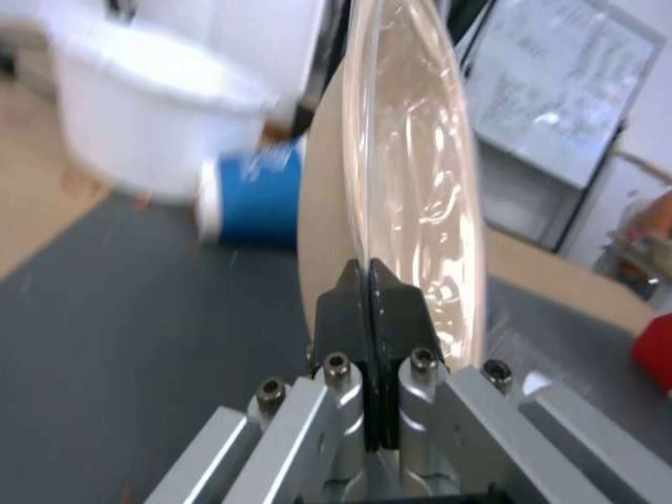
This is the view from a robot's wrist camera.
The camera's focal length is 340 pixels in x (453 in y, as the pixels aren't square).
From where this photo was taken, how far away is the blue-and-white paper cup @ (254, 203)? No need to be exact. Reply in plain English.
The distance between the camera and the blue-and-white paper cup @ (254, 203) comes out to 0.3 meters.
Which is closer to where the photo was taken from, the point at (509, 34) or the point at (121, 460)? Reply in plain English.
Of the point at (509, 34) and the point at (121, 460), the one in front from the camera's view is the point at (121, 460).
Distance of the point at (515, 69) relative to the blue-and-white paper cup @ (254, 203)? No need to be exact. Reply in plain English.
The distance separating the blue-and-white paper cup @ (254, 203) and the point at (515, 69) is roughly 2.7 meters.
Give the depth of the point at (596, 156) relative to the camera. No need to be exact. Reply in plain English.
The distance from the camera to the point at (596, 156) is 2.8 meters.
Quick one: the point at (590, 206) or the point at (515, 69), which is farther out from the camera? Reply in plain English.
Of the point at (515, 69) and the point at (590, 206), the one sitting further away is the point at (590, 206).
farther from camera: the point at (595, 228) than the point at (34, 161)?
yes
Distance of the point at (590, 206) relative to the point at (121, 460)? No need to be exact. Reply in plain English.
The real-world distance between the point at (121, 460) and the point at (590, 206) is approximately 3.5 meters.
